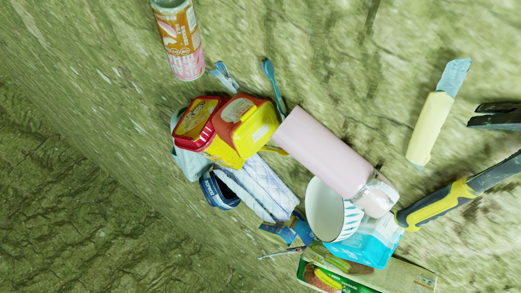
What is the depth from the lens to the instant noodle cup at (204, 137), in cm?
71.3
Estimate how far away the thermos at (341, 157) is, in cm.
54.2
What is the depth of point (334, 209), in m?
0.600
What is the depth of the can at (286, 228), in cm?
92.2
